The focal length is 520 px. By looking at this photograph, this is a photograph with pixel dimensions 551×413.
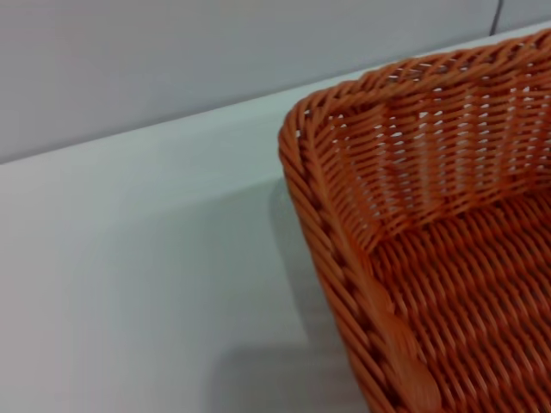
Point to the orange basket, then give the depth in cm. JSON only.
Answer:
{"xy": [430, 216], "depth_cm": 29.8}

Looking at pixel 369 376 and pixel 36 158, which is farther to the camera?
pixel 36 158

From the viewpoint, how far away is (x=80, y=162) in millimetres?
360

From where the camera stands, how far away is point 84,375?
0.265m

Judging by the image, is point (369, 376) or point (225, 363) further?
point (225, 363)

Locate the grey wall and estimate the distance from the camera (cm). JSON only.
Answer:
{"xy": [173, 60], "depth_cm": 34.4}

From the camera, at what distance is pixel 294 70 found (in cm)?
38.1

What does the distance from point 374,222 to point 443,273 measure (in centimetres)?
4.5

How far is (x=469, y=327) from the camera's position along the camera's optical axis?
256 millimetres

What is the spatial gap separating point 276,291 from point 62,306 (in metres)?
0.118

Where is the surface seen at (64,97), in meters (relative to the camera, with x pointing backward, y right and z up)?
(-0.340, -0.132, 0.072)

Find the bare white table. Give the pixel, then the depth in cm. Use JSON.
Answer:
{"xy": [130, 285], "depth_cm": 29.6}

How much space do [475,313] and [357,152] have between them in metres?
0.098

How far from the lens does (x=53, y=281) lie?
0.302m

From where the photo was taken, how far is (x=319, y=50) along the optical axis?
0.374m

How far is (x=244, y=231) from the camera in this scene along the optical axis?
0.312m

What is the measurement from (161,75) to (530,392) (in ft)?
0.915

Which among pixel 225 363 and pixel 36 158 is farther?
pixel 36 158

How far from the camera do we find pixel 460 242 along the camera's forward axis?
288 millimetres

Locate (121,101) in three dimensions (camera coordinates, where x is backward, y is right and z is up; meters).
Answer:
(-0.355, -0.100, 0.073)
